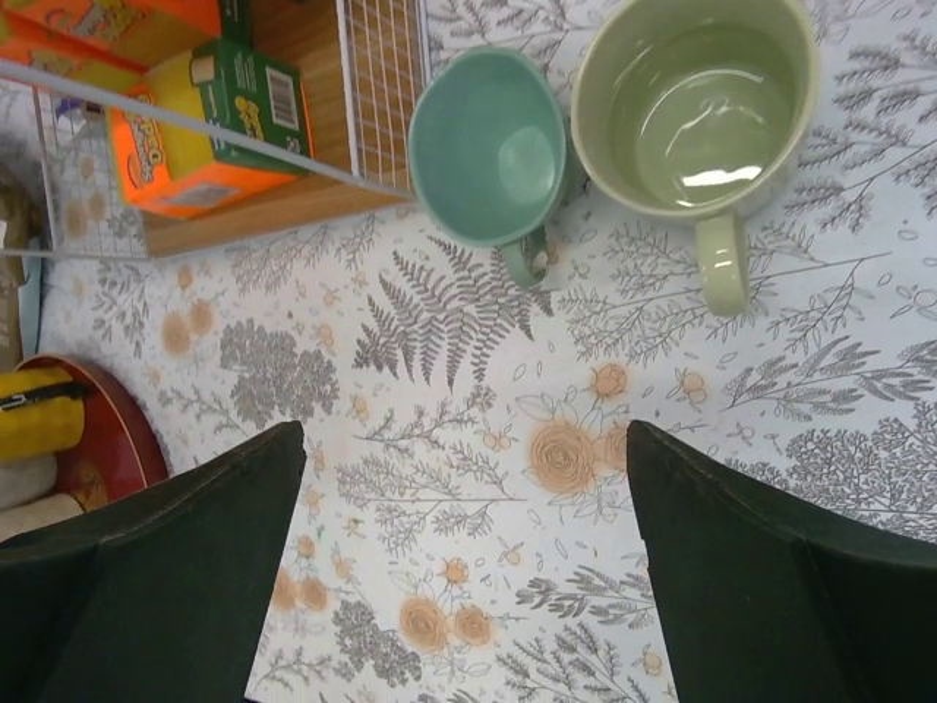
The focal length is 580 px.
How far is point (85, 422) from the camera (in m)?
0.59
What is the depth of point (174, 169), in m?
0.36
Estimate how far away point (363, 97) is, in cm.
36.6
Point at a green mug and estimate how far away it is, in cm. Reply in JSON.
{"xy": [486, 150], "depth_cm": 32.9}
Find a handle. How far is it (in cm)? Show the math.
Location: (721, 240)
Edges: (720, 216), (725, 315)
Span in pixels = √((725 - 720)² + (315 - 216)²) = 99 px
True span ≈ 3.9 cm
Distance from the camera = focal length · true span / span in pixels = 580 · 3.9 / 99 = 22.8 cm
